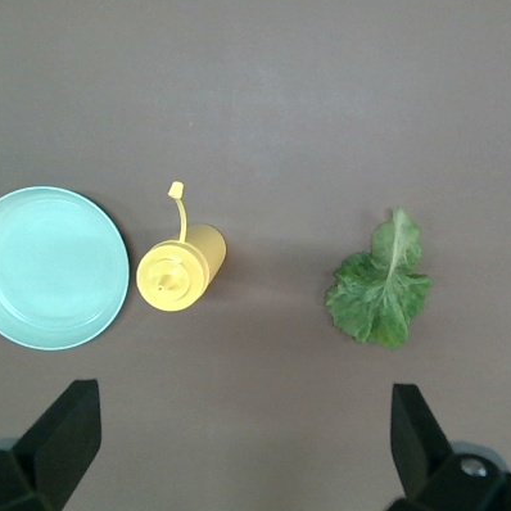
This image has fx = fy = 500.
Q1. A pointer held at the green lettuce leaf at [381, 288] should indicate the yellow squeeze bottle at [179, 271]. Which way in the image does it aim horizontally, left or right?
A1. Left.

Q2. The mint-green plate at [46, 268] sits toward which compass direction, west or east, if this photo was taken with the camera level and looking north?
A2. West.

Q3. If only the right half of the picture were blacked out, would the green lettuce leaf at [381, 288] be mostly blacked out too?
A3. Yes.

